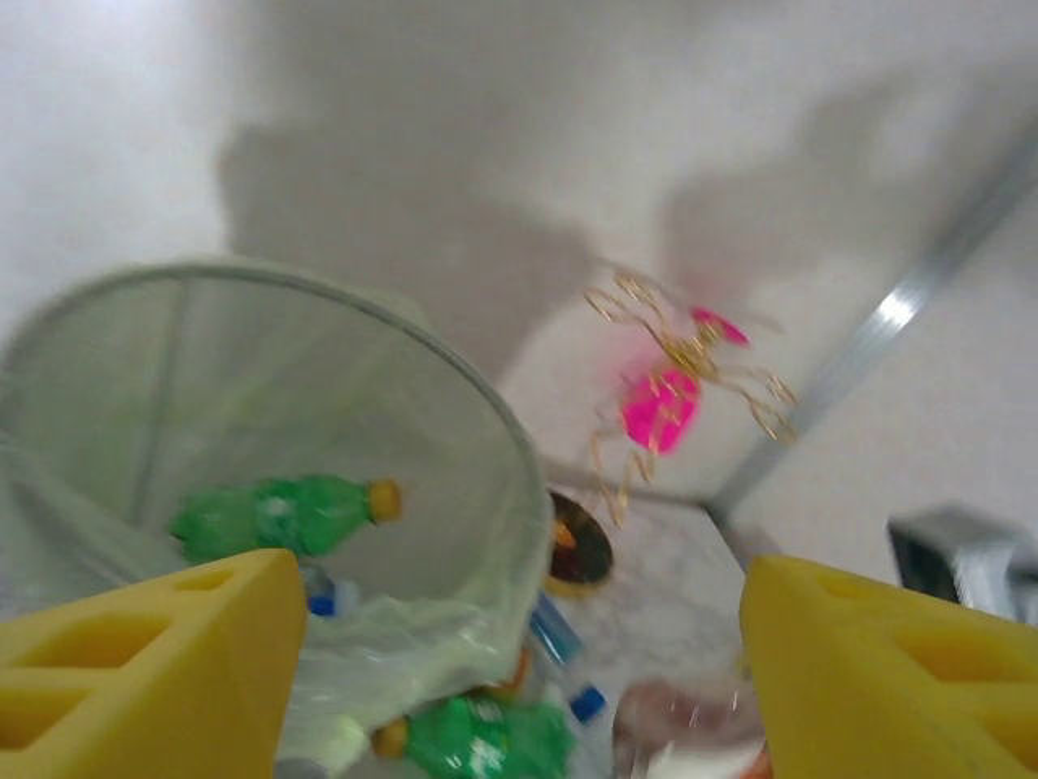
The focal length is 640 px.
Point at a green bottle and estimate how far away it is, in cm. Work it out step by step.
Pixel: (304, 515)
Opposite edges: (170, 525), (400, 510)
Size in the image = sqrt((400 - 170)^2 + (525 - 510)^2) = 230 px
True size: about 16.4 cm
Depth = focal length * true size / size in the image = 640 * 16.4 / 230 = 45.6 cm
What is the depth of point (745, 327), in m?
0.825
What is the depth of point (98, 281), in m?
0.314
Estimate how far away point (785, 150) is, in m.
0.668
